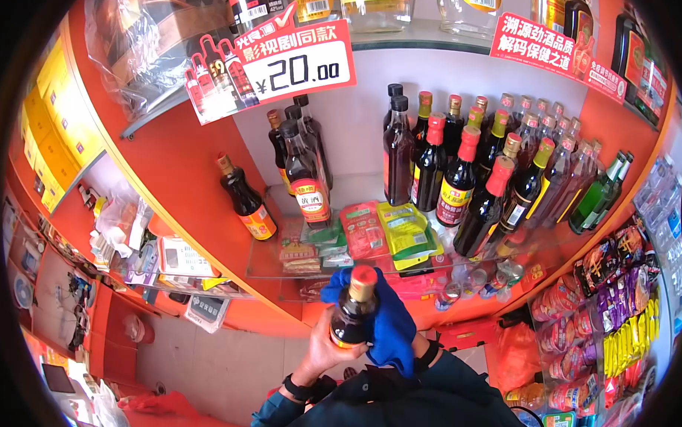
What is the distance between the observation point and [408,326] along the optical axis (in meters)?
0.294

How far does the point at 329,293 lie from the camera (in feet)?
1.080

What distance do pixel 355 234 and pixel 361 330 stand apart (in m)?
0.378

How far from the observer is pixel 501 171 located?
26.1cm

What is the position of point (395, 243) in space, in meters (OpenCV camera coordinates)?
(0.152, 0.084, 0.624)

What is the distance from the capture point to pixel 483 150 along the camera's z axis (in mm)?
409

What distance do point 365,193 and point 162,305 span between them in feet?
4.236

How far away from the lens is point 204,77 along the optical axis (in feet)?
0.484

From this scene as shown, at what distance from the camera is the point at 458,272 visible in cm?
67.9

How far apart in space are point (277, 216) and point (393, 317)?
50.5cm

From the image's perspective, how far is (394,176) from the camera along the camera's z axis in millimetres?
478

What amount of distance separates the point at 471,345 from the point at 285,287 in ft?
3.211

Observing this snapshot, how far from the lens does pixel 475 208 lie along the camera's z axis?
0.340 m

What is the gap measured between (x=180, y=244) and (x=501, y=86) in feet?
2.980

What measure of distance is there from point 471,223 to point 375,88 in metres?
0.334

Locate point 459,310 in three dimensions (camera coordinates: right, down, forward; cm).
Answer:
(55.2, 45.2, 89.6)

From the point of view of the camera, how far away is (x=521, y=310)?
82.8cm

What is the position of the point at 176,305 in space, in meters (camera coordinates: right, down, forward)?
(-1.020, 0.558, 1.053)
